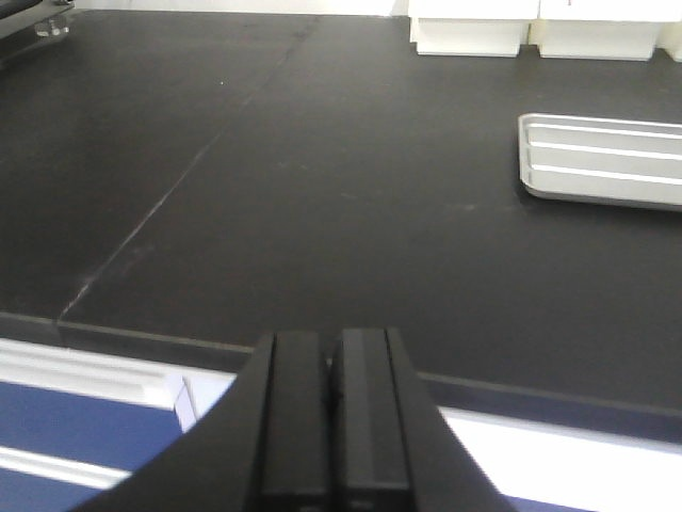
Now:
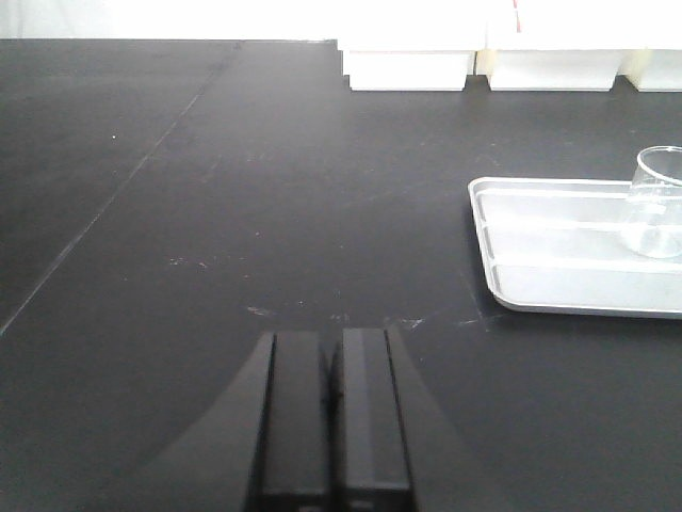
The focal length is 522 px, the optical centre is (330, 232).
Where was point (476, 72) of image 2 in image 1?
[529, 41]
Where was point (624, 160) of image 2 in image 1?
[652, 110]
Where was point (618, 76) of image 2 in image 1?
[657, 49]
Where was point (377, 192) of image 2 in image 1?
[439, 126]
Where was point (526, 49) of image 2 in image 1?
[575, 19]
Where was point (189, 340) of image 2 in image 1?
[298, 209]
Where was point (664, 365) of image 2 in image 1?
[658, 238]
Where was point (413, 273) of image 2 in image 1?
[467, 178]
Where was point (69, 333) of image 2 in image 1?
[211, 201]
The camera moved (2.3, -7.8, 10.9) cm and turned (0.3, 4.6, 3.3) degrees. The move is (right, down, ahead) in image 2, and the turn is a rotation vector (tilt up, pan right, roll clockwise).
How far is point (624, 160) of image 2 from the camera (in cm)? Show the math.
Match in image 1: (652, 110)
Lens distortion: small
Corrected for the turn = (652, 110) rotated by (-0.3, -4.6, -3.3) degrees = (589, 102)
Shift in y = 102 - 160 = -58 px
Pixels from centre = 102 - 232 = -130 px
Depth = (focal length × move down - pixels from centre × move ahead) / shift = (522 × (-7.8) - (-130) × 10.9) / (-58) = (-4071.6 - (-1417)) / (-58) = -2654.6 / (-58) = 45.8 cm
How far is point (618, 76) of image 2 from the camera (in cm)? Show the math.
Match in image 1: (657, 49)
Lens distortion: small
Corrected for the turn = (657, 49) rotated by (-0.3, -4.6, -3.3) degrees = (591, 44)
Shift in y = 44 - 76 = -32 px
Pixels from centre = 44 - 232 = -188 px
Depth = (focal length × move down - pixels from centre × move ahead) / shift = (522 × (-7.8) - (-188) × 10.9) / (-32) = (-4071.6 - (-2049.2)) / (-32) = -2022.4 / (-32) = 63.2 cm
